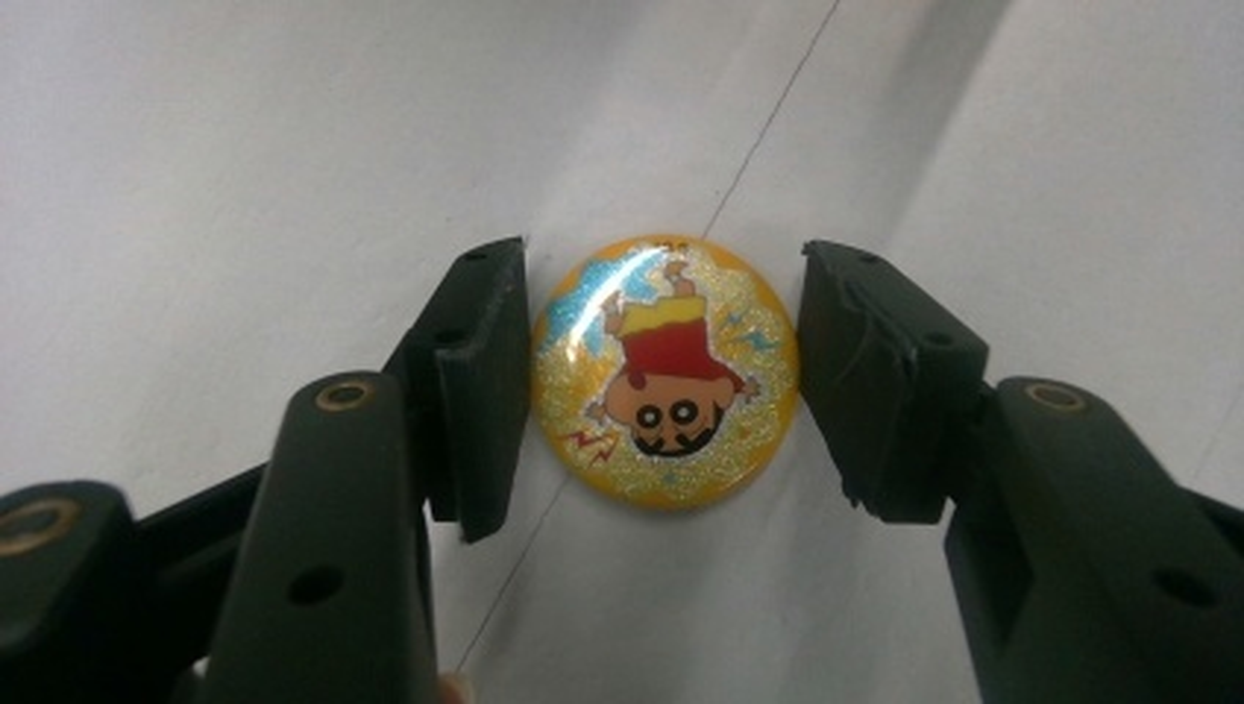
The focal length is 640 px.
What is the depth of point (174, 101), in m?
0.111
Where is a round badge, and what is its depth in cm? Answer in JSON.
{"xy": [661, 341], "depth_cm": 9.3}
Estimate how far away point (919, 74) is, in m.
0.109
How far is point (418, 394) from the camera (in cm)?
7.5
